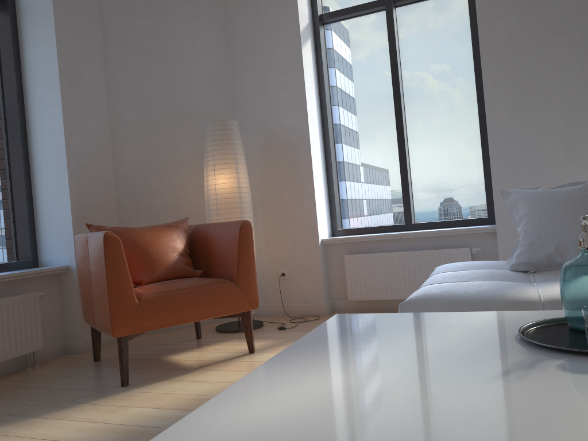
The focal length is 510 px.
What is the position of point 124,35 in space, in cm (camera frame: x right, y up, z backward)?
(-131, 143, -394)

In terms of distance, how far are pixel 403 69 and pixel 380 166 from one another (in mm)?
806

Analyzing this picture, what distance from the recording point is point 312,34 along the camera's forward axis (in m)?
4.29

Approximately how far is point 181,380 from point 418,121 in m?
2.76

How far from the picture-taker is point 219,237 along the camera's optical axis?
315cm

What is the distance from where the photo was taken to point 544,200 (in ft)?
7.95

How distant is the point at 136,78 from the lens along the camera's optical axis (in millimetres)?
3960

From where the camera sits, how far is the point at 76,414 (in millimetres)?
2229

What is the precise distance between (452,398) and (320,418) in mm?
221

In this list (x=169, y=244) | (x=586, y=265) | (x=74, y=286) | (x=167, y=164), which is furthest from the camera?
(x=167, y=164)

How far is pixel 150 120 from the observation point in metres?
3.99

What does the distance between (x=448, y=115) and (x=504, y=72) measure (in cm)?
65

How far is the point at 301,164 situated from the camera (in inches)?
159

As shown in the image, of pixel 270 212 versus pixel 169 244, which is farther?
pixel 270 212

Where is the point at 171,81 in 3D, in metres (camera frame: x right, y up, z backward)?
(-0.97, 1.11, -4.07)

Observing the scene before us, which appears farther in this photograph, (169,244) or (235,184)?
(235,184)

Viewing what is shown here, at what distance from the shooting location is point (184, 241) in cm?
323

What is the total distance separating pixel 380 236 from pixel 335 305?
693 millimetres

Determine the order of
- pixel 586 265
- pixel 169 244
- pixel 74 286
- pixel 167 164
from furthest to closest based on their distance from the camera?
1. pixel 167 164
2. pixel 74 286
3. pixel 169 244
4. pixel 586 265

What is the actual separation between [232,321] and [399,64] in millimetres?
2471

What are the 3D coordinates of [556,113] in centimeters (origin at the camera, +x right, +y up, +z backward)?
(173, 71, -337)

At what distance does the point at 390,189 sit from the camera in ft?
14.0

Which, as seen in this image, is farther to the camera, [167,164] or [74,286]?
[167,164]
